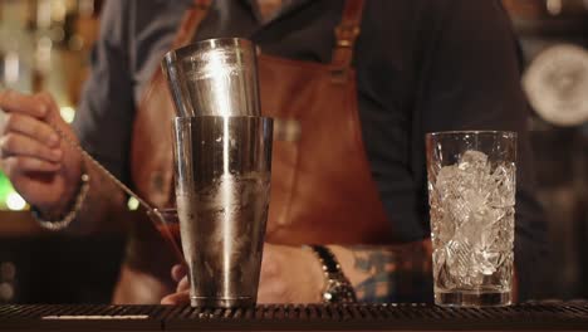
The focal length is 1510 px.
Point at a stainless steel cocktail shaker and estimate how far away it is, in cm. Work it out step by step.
Location: (220, 167)
Edges: (212, 39), (228, 306)
Size in pixels = √((228 − 212)² + (306 − 39)²) = 267 px
Actual size ≈ 22.1 cm
Distance = focal length × actual size / size in pixels = 1510 × 22.1 / 267 = 125.0 cm
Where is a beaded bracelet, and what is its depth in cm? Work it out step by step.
Location: (70, 213)
Edges: (44, 228), (88, 188)
Size in pixels = √((88 − 44)² + (228 − 188)²) = 59 px
Actual size ≈ 7.1 cm
Distance = focal length × actual size / size in pixels = 1510 × 7.1 / 59 = 181.7 cm
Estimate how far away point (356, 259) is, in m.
1.59
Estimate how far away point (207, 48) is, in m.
1.31
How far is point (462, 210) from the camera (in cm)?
129.7
